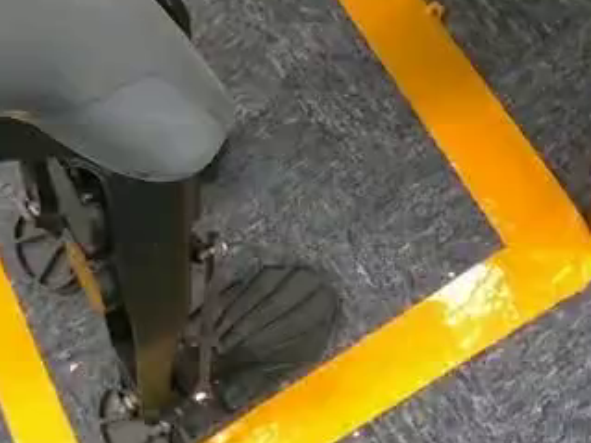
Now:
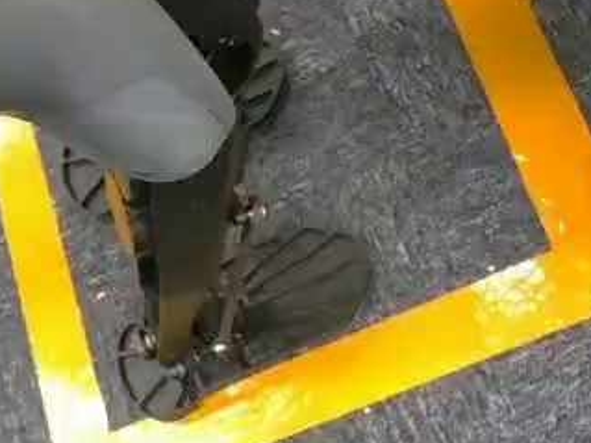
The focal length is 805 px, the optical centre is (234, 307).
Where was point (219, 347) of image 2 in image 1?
[200, 396]
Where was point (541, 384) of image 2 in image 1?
[521, 377]
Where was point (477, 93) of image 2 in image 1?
[406, 112]
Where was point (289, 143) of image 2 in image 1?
[235, 189]
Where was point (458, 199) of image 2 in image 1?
[407, 213]
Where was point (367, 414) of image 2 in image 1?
[357, 437]
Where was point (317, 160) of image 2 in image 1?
[265, 200]
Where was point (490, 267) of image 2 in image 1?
[449, 274]
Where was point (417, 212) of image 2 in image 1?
[370, 233]
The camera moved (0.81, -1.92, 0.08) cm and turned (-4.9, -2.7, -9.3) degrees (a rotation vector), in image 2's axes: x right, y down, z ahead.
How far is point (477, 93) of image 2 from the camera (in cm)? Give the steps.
In image 1: (406, 112)
Lens distortion: small
Corrected for the turn = (406, 112) rotated by (4.9, 2.7, 9.3) degrees = (487, 70)
Disparity in y = 70 − 93 = -23 px
Pixels from centre = 70 − 307 = -237 px
Depth = (focal length × move down − pixels from centre × move ahead) ÷ disparity = (805 × (-1.92) − (-237) × 0.08) ÷ (-23) = (-1545.6 − (-18.96)) ÷ (-23) = -1526.64 ÷ (-23) = 66.4 cm
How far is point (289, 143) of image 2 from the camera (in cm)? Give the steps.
In image 1: (235, 189)
Lens distortion: small
Corrected for the turn = (235, 189) rotated by (4.9, 2.7, 9.3) degrees = (298, 122)
Disparity in y = 122 − 143 = -21 px
Pixels from centre = 122 − 307 = -185 px
Depth = (focal length × move down − pixels from centre × move ahead) ÷ disparity = (805 × (-1.92) − (-185) × 0.08) ÷ (-21) = (-1545.6 − (-14.8)) ÷ (-21) = -1530.8 ÷ (-21) = 72.9 cm
